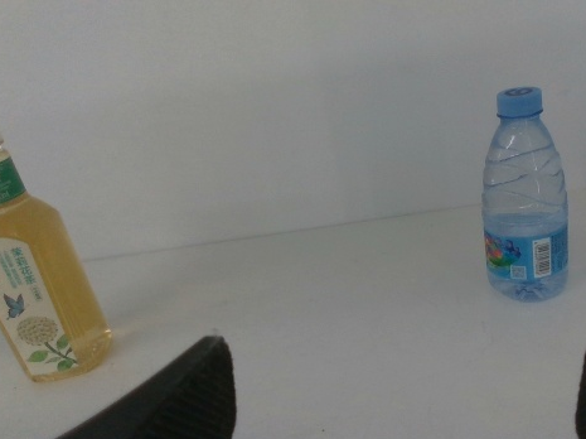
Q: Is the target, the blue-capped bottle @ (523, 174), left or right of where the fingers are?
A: Right
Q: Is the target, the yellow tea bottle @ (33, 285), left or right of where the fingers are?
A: Left
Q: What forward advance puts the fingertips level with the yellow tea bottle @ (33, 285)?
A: 28.3 cm
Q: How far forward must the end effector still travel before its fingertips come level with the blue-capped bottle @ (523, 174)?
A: 29.5 cm
